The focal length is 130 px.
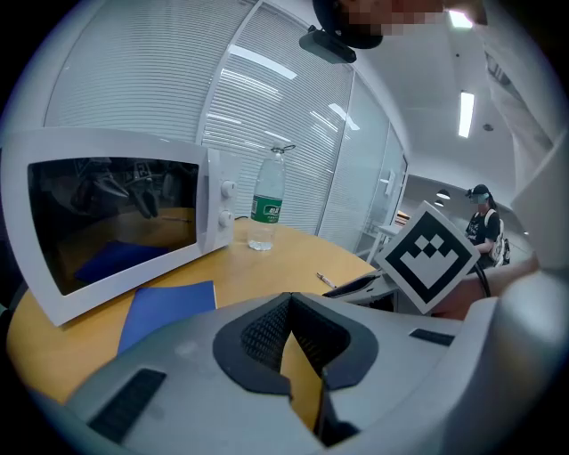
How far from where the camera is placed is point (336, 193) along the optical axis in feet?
4.21

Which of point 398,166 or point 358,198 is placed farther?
point 398,166

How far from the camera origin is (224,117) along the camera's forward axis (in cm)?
57.4

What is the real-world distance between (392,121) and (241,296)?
2.89 metres

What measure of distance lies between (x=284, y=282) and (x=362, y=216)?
1.95m

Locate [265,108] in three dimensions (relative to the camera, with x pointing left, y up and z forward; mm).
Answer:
(118, 734, 661)

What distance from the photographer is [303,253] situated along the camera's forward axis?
456 mm

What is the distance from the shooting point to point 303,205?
1093mm

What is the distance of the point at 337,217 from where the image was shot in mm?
1439

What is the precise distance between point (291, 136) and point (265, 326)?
102.5 cm

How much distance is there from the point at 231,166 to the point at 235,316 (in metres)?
0.31

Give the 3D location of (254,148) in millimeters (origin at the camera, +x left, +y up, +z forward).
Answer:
(183, 476, 729)

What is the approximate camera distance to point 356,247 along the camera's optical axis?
2102mm

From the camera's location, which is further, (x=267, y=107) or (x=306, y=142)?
(x=306, y=142)

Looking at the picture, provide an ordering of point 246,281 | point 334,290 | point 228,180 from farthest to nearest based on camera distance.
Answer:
point 228,180 → point 246,281 → point 334,290

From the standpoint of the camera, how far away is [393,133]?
1643 millimetres

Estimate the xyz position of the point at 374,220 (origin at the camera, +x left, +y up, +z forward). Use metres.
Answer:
(-1.636, 0.130, 2.171)

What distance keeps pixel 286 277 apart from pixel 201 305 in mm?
192

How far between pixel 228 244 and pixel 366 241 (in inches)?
100.69

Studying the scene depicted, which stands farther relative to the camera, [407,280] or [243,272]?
[243,272]

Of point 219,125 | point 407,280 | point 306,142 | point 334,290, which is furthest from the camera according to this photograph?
point 306,142

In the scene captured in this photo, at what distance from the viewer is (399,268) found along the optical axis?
0.08m

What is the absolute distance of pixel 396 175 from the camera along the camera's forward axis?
7.439 feet
